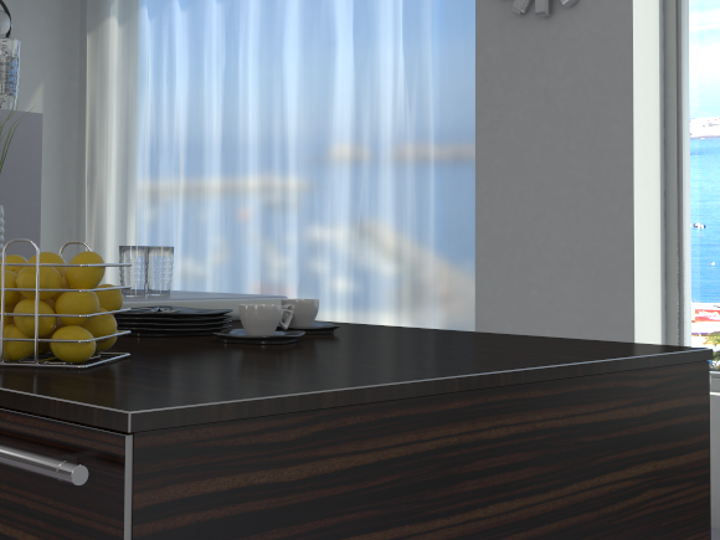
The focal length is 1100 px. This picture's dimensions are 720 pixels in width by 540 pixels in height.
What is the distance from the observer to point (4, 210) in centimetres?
216

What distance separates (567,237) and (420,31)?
4.26 feet

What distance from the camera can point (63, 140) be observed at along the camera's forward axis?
7.15 metres

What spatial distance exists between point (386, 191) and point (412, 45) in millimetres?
713

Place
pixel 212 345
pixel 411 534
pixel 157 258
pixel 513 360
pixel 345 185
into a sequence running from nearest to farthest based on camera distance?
pixel 411 534 → pixel 513 360 → pixel 212 345 → pixel 157 258 → pixel 345 185

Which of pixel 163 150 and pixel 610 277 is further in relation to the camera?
pixel 163 150

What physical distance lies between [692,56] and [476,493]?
3.45 metres

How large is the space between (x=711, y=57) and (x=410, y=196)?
4.81 ft

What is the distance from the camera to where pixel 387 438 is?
1377 millimetres

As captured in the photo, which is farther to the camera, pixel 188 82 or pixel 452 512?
pixel 188 82

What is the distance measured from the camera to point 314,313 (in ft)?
7.36

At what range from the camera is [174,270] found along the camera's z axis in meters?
6.48

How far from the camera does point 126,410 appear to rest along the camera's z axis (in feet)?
3.57

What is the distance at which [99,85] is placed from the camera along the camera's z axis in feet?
22.7

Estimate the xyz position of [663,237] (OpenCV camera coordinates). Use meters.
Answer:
(1.22, -0.14, 4.58)

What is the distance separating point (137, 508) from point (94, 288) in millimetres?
590

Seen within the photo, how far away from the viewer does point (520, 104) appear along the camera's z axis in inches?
187

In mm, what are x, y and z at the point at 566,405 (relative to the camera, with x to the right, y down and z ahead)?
(303, 199, 1680)

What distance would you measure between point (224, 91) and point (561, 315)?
8.06ft

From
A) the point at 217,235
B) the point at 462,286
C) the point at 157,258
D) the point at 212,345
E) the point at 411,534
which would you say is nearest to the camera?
the point at 411,534

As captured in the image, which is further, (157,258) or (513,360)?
(157,258)

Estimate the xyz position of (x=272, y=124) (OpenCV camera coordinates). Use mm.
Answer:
(-470, -781, 5875)

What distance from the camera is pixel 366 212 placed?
5.44m
